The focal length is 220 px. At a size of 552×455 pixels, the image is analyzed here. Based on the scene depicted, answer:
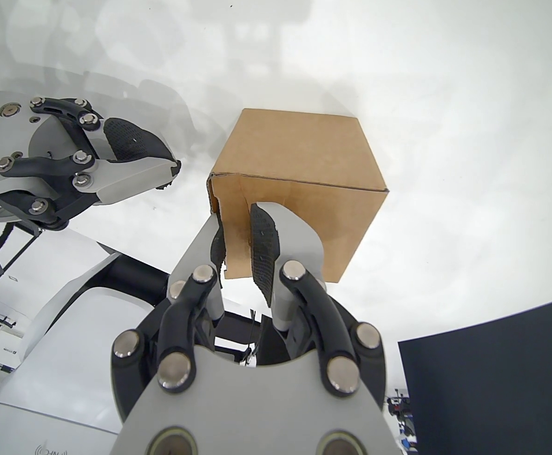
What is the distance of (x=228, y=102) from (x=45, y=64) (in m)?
0.14

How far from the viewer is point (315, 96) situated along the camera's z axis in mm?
146

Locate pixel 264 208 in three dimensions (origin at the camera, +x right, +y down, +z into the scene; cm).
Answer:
(-0.6, -0.8, 9.7)

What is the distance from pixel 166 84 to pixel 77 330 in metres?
0.38

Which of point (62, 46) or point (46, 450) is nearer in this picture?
point (62, 46)

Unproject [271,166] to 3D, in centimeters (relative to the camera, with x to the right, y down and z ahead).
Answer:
(-0.3, -2.7, 9.8)

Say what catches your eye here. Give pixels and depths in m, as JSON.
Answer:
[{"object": "dark panel", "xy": [485, 377], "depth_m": 0.677}]

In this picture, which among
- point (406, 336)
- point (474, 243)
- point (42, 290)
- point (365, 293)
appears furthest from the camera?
point (42, 290)

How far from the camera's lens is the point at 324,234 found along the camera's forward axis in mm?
115

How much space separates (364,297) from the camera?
0.33m

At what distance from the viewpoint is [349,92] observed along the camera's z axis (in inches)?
5.57

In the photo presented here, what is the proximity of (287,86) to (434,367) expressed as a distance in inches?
41.99

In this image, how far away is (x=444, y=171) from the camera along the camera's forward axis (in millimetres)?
172

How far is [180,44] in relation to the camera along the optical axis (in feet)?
0.42

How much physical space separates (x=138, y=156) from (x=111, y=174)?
24mm

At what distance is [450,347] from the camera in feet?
2.62

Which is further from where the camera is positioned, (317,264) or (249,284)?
(249,284)

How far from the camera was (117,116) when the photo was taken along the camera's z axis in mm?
165
